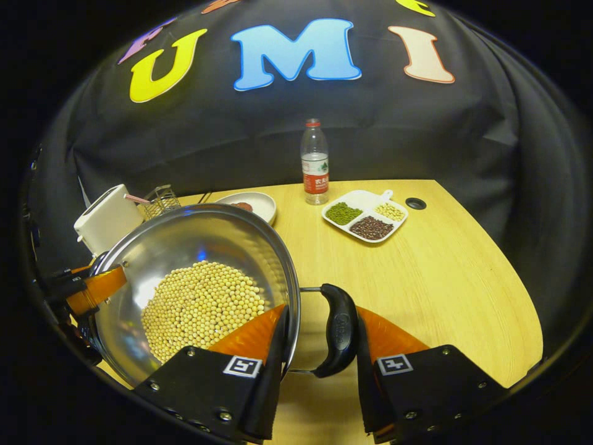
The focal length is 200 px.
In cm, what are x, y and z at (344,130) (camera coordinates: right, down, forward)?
(12.3, -28.4, 47.0)

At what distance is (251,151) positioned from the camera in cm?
52.6

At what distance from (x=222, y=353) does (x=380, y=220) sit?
14.92 inches

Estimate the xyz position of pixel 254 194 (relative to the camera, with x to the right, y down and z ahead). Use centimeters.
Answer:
(-11.3, -8.4, 51.3)

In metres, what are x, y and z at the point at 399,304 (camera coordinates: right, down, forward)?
(0.146, 0.134, 0.234)

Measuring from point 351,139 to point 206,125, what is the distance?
1.370ft

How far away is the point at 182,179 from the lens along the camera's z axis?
579 mm

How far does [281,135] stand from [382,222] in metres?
0.368

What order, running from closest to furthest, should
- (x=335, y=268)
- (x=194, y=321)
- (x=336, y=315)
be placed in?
(x=336, y=315), (x=194, y=321), (x=335, y=268)

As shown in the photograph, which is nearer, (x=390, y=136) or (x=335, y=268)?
(x=335, y=268)

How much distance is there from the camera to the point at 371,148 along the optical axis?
493 millimetres

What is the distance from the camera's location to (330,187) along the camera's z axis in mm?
545

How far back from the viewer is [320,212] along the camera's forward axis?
453 mm

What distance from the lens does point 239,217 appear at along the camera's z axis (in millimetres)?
204

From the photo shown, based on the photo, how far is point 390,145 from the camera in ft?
1.566

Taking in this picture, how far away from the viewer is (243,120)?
46.9cm

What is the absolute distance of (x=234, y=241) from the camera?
0.219m

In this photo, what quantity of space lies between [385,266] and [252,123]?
0.507 m

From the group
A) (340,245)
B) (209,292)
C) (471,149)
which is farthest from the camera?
(471,149)

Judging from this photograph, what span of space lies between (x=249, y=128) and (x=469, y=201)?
30.16 inches

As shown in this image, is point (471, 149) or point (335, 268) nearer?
point (335, 268)

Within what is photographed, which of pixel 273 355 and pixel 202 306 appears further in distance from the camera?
pixel 202 306

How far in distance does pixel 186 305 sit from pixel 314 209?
36.0 cm
